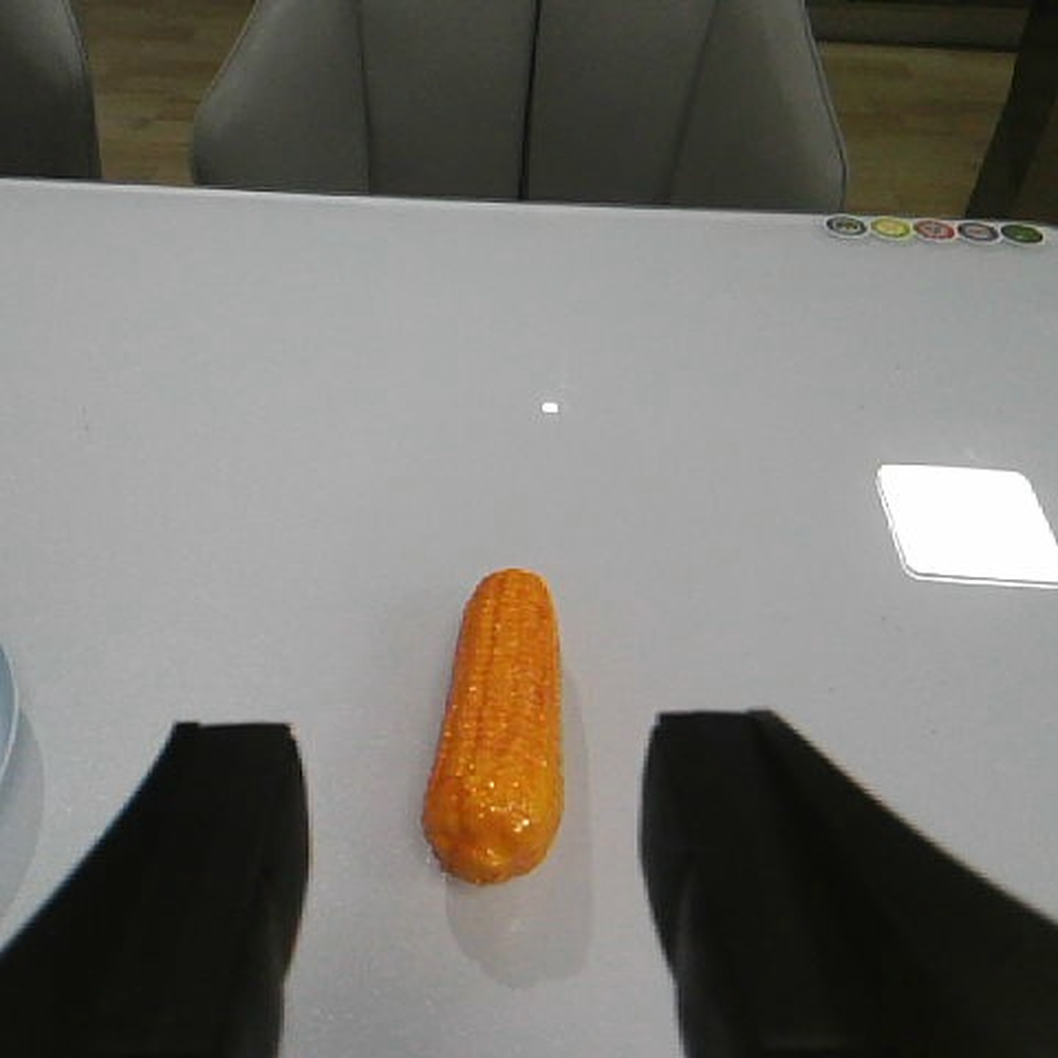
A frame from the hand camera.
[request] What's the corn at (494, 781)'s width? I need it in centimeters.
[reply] 4.0 centimeters
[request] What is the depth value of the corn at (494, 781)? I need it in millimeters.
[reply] 349 millimeters
